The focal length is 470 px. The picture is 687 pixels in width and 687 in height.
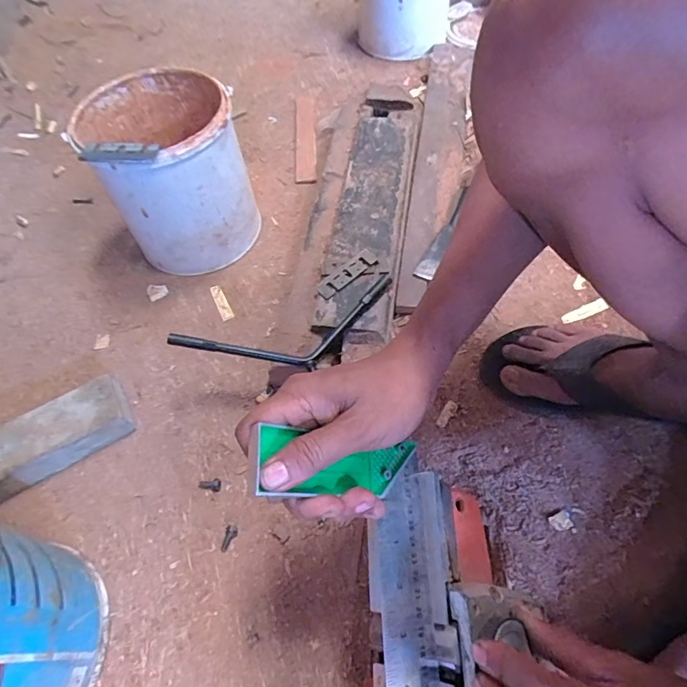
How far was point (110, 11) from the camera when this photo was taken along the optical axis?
1141 mm

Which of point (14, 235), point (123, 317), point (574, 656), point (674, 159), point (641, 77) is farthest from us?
point (14, 235)

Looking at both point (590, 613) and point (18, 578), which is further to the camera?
point (590, 613)

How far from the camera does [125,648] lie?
41.2cm

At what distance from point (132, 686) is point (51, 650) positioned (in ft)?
0.296

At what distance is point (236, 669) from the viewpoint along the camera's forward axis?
0.398 meters

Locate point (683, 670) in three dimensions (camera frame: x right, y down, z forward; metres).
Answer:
(0.248, 0.239, 0.339)

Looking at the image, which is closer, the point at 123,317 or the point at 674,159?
the point at 674,159

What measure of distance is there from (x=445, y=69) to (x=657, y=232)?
80.2 centimetres

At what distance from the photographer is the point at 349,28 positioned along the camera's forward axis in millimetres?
1038

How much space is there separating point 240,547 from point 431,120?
700 millimetres

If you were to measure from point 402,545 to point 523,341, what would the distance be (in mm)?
316

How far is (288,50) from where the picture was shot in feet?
3.282

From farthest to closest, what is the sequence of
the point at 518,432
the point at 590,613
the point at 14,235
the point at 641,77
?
the point at 14,235
the point at 518,432
the point at 590,613
the point at 641,77

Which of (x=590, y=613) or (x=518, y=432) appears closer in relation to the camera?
(x=590, y=613)

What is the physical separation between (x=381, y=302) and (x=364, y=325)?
3.7cm

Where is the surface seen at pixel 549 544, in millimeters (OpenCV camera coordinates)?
(192, 188, 434)

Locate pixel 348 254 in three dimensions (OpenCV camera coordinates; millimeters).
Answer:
(6, -112, 583)

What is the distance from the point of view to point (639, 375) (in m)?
0.442

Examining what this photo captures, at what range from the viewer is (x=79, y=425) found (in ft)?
1.639

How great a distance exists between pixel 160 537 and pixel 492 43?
1.568 feet

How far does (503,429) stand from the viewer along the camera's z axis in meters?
0.501

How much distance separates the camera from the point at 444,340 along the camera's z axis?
0.963ft
